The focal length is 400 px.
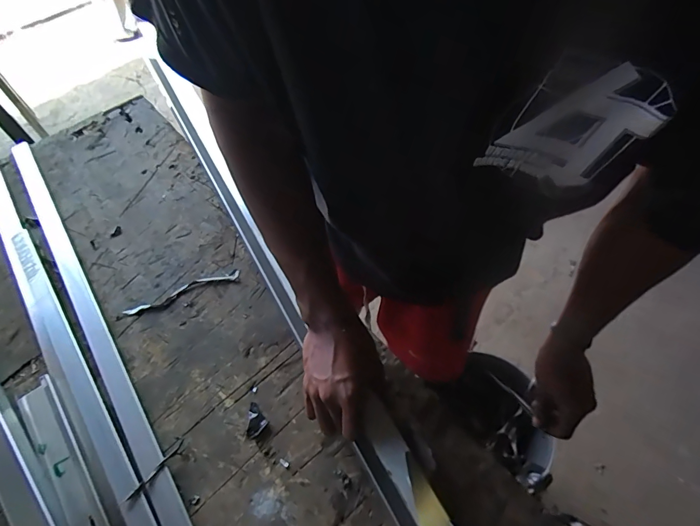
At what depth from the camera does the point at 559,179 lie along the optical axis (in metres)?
0.292

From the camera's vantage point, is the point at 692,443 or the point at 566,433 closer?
the point at 566,433

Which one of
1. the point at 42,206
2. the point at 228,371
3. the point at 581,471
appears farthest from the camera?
the point at 581,471

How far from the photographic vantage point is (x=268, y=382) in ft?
1.653

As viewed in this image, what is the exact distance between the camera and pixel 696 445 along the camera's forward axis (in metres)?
1.189

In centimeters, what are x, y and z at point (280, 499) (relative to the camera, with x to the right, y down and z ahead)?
(-7.6, 25.8, 43.5)

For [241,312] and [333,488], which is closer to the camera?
[333,488]

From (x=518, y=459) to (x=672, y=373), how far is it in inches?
30.83

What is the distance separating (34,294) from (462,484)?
0.616m

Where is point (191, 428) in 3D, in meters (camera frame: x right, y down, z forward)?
(-0.191, 0.199, 0.479)

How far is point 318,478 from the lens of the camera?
0.444 meters

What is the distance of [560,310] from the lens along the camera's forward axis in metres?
1.316

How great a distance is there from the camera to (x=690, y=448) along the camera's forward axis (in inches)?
46.48

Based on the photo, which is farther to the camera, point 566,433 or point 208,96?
point 566,433

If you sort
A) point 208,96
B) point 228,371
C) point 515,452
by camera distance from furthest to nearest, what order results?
point 515,452 → point 228,371 → point 208,96

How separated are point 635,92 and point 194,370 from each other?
0.519 metres

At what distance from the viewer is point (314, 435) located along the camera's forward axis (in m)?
0.468

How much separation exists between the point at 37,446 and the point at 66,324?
0.154 m

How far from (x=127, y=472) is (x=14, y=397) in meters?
0.191

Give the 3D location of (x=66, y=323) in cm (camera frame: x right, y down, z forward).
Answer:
(-38.9, 8.2, 54.6)

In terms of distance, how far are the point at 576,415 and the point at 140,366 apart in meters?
0.581

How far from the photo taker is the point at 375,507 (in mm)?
427

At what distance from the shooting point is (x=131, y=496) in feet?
1.407
